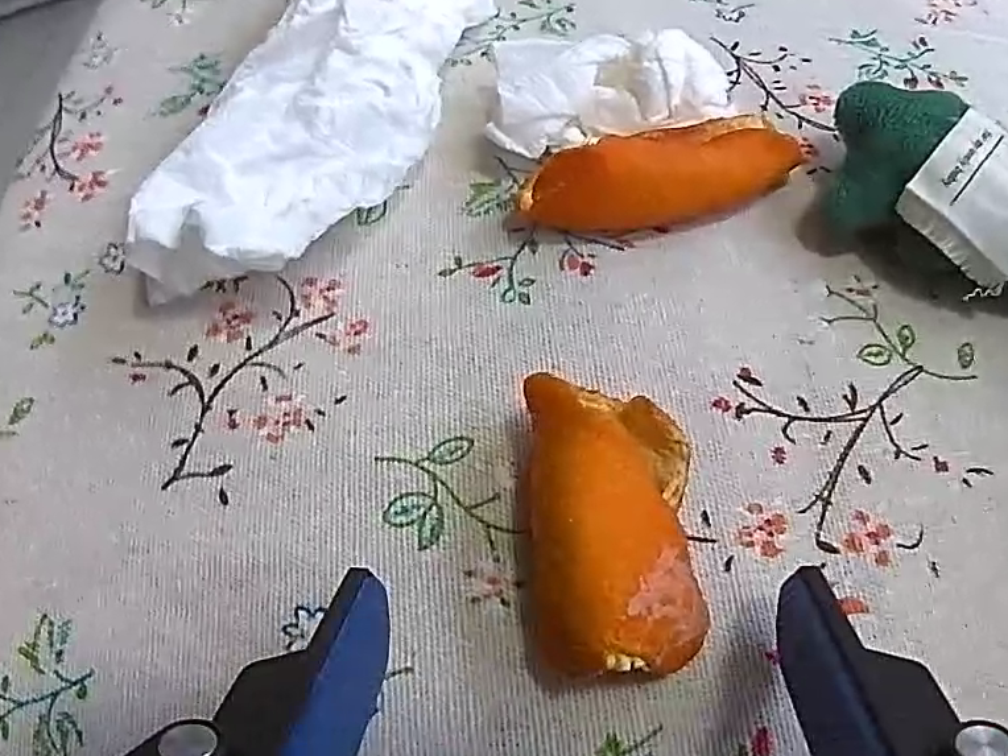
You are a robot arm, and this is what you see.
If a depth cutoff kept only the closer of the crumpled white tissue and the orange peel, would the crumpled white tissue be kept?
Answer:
No
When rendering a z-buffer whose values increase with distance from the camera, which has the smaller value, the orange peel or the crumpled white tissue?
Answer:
The orange peel
